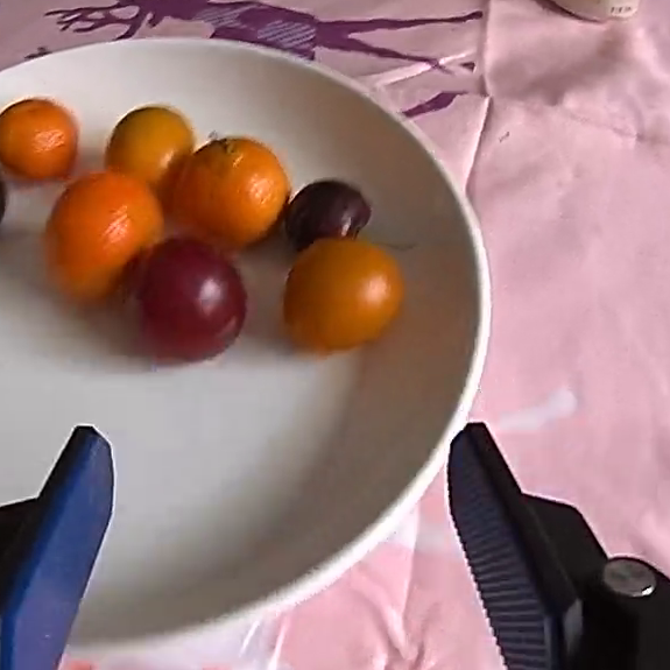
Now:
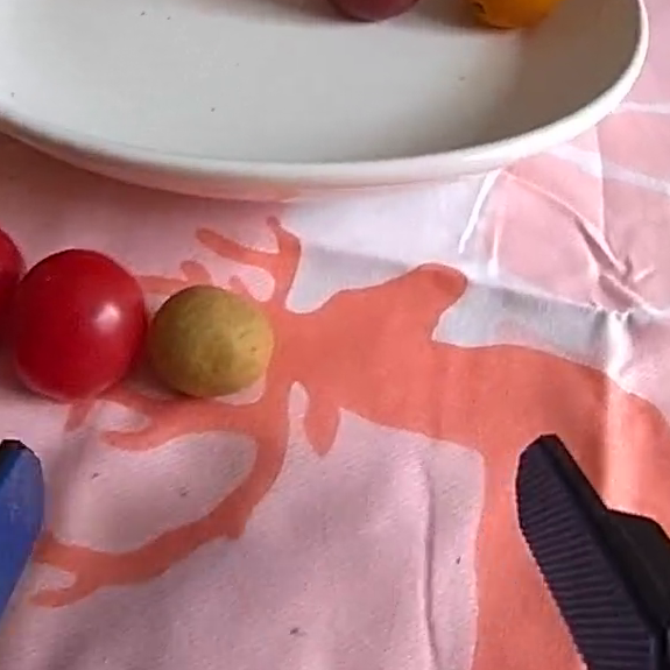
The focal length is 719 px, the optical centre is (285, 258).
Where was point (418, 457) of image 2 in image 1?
out of view
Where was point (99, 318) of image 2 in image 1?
out of view
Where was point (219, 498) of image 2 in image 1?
out of view
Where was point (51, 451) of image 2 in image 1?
out of view
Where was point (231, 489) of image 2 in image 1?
out of view
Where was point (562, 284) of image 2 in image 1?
out of view
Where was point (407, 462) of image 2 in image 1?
out of view
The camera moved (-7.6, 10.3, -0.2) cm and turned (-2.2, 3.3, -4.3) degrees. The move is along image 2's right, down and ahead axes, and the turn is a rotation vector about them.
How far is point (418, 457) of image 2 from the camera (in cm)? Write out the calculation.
In image 1: out of view, so can't triangulate
Depth: about 14.9 cm
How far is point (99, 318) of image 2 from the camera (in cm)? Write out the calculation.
In image 1: out of view, so can't triangulate
Depth: about 14.1 cm
